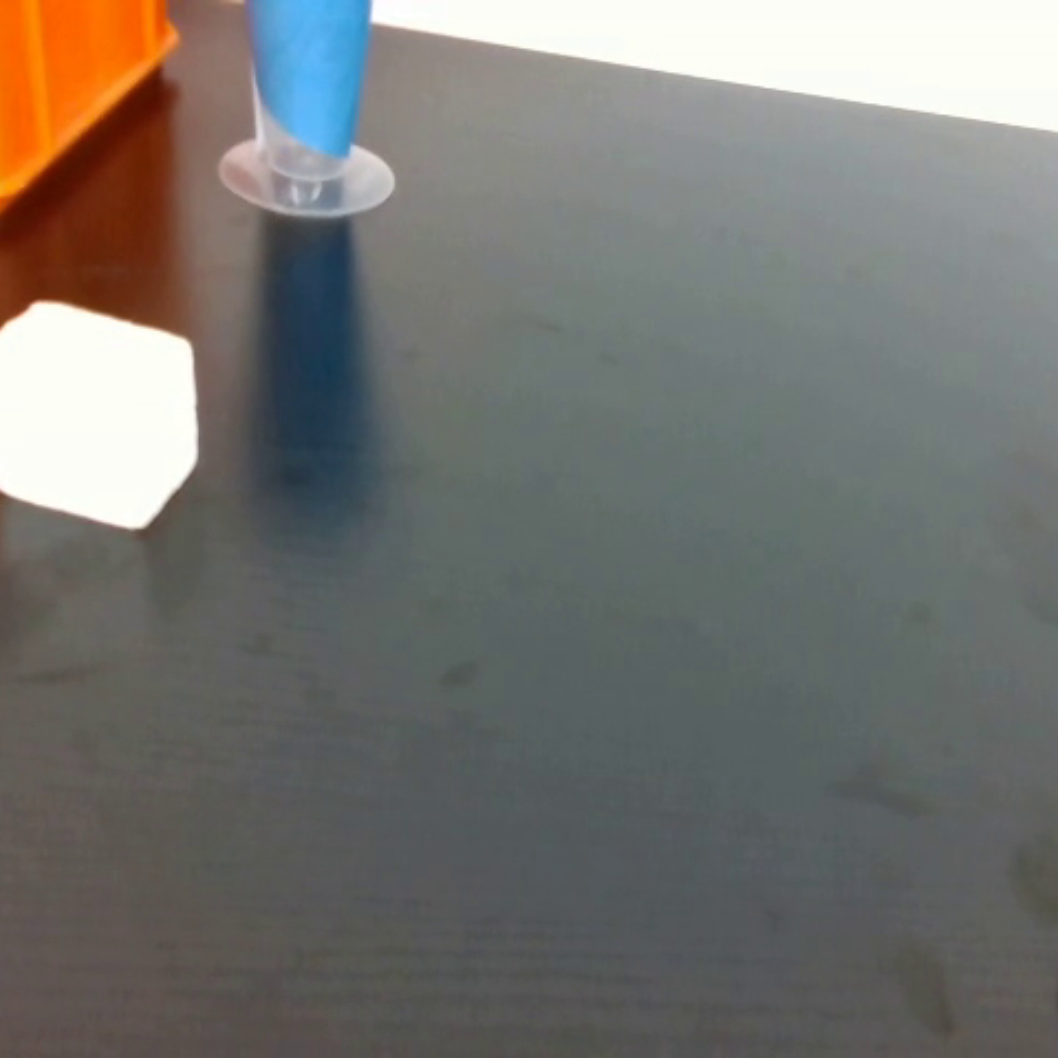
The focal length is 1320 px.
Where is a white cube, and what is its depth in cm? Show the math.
Location: (82, 395)
Endpoints: (56, 507), (107, 318)
Apparent size = √((107 − 56)² + (507 − 318)²) = 196 px
Real size ≈ 4.2 cm
Depth = focal length × real size / apparent size = 1320 × 4.2 / 196 = 28.3 cm
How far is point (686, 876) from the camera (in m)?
0.24
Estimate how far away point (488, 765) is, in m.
0.25
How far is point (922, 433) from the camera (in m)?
0.37
